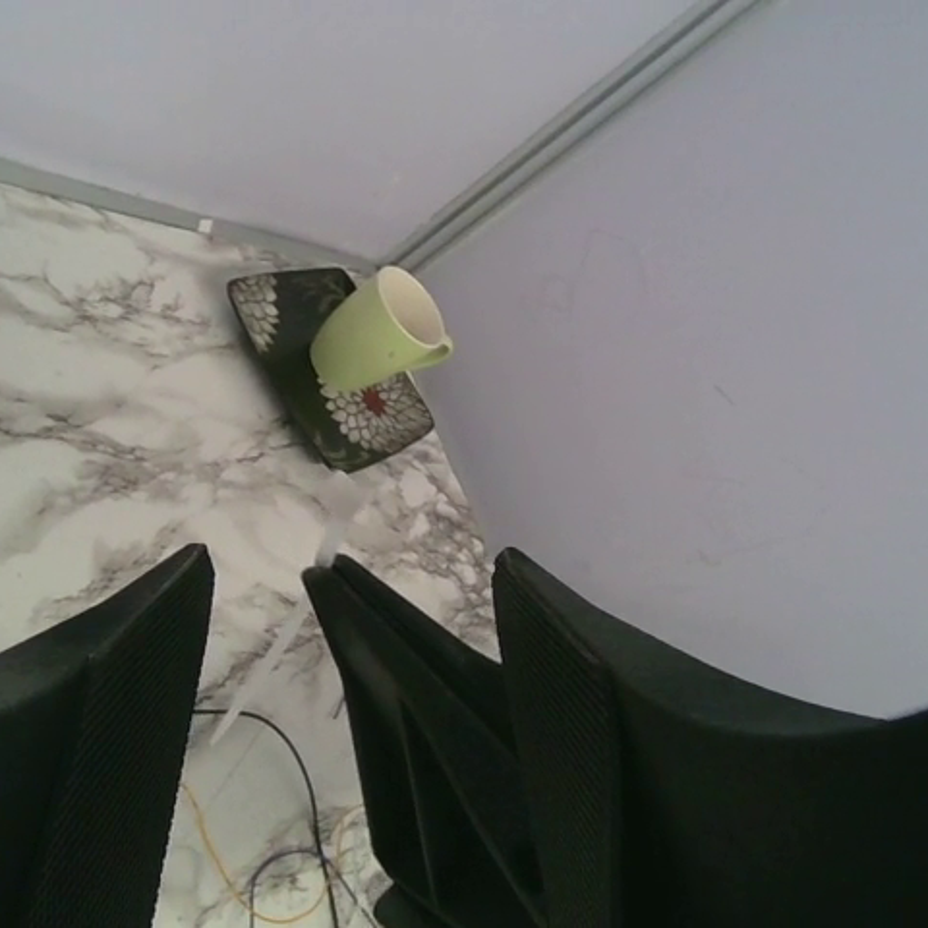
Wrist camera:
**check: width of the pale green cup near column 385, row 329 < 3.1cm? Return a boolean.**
False

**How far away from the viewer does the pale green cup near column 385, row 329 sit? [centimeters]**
Approx. 62.9cm

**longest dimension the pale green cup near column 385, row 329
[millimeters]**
Approx. 118mm

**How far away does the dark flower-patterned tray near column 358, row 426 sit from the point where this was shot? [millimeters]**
Approx. 702mm

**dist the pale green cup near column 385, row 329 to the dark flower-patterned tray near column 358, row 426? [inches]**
Approx. 4.3in

